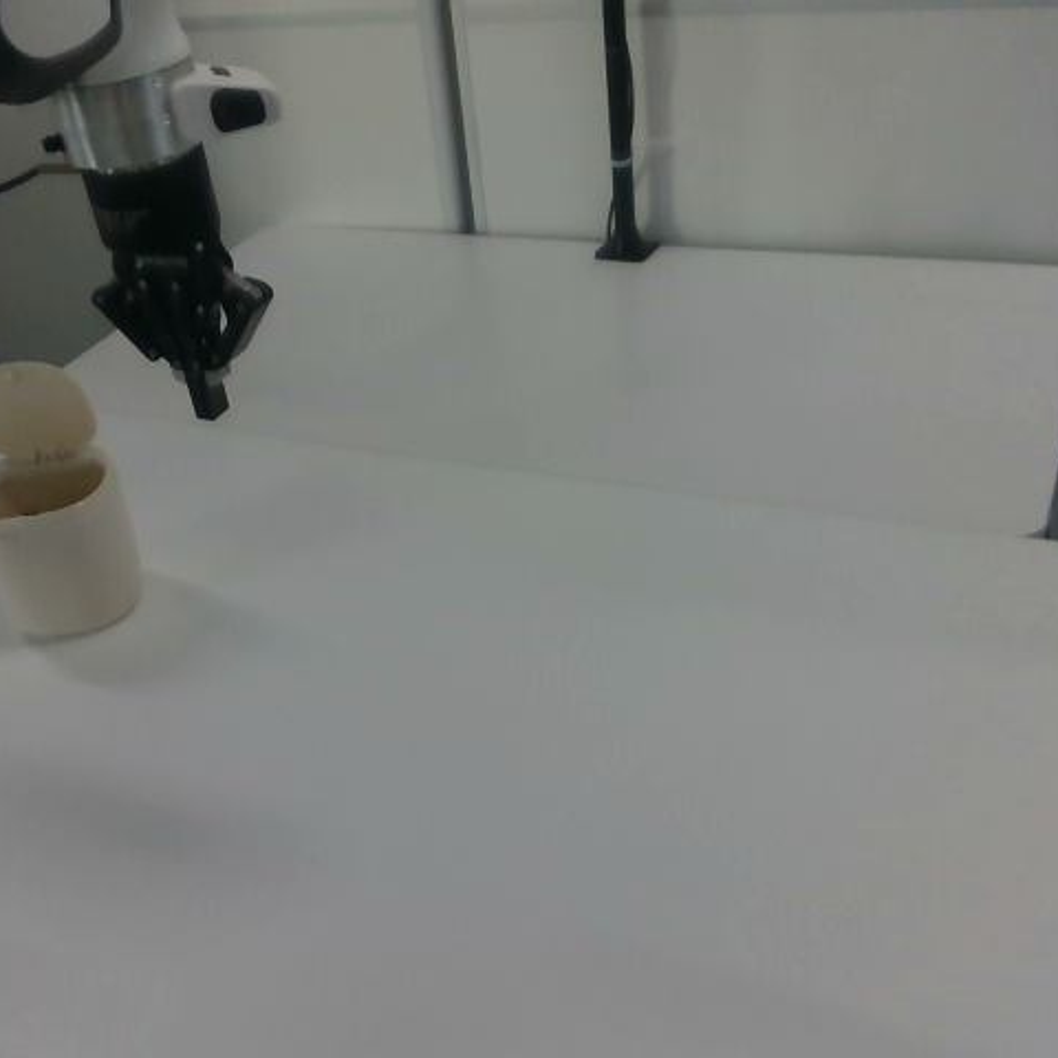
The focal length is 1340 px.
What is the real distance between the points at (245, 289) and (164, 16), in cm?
16.2
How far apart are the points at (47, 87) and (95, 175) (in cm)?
11.6
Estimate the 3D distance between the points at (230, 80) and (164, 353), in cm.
18.7
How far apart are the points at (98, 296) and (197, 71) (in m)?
0.168
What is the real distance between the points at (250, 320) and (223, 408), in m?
0.072
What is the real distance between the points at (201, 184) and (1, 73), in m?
0.158
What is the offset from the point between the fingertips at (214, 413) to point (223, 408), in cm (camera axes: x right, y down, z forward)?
0.8, -0.2, -1.2
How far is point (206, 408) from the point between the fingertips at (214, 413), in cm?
1.5
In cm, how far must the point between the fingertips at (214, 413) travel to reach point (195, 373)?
3.7
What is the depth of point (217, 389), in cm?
87.9
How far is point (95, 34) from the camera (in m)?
0.696
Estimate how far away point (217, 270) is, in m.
0.820
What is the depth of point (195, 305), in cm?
84.0
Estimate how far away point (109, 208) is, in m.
0.794
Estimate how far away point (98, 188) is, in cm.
78.9
